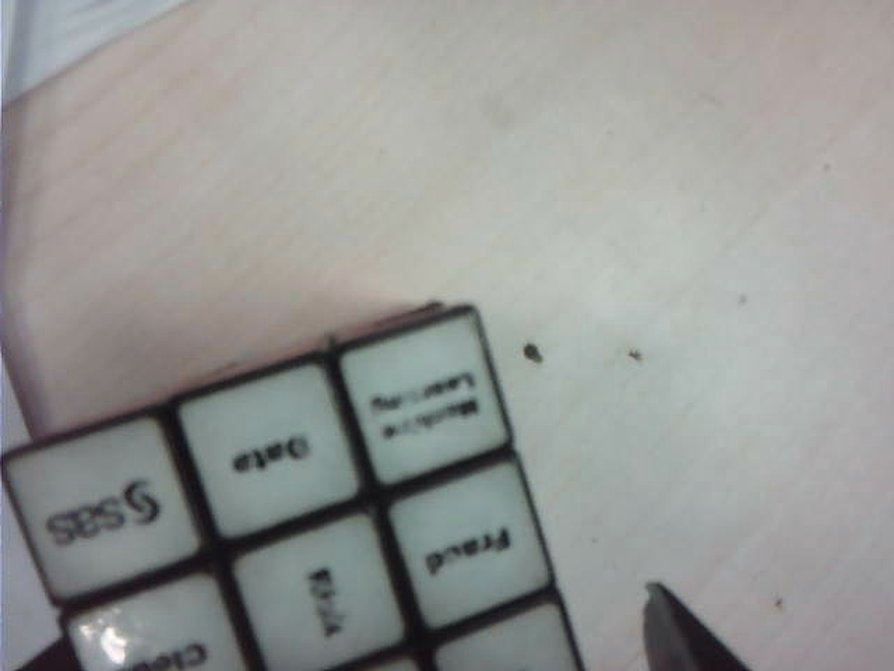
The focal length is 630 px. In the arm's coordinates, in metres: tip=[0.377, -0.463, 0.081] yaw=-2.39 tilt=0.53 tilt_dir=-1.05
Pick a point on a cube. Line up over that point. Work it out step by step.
Cube: at (467, 534)
Spot straight below the gripper: (396, 591)
Offset right in the image ≈ 0.008 m
Offset up in the image ≈ 0.013 m
Image right, in the arm's axes = (cos(yaw), sin(yaw)) = (cos(-2.39), sin(-2.39)) = (-0.731, -0.683)
Image up, in the arm's axes = (-sin(yaw), cos(yaw)) = (0.683, -0.731)
Move = offset right × image right + offset up × image up = 0.008 × (-0.731, -0.683) + 0.013 × (0.683, -0.731) = (0.003, -0.015) m
Target = tip + move = (0.377, -0.463) + (0.003, -0.015) = (0.380, -0.478) m
Length of the move = √(0.003² + (-0.015)²) = 0.015 m
Lined up already (within 0.02 m)? 0.015 < 0.02, so yes
